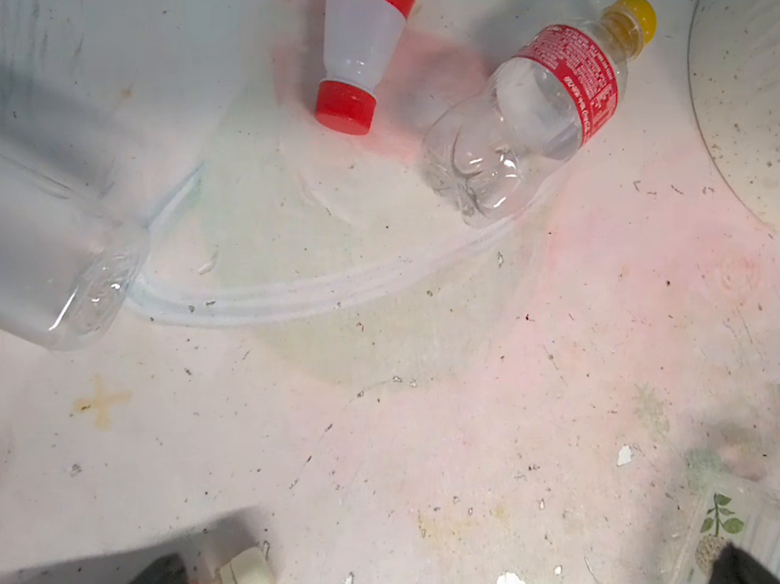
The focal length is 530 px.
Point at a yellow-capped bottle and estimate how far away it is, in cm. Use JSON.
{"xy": [500, 140], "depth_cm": 28.2}
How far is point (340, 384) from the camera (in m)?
0.280
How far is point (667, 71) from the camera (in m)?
0.362
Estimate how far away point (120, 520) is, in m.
0.246
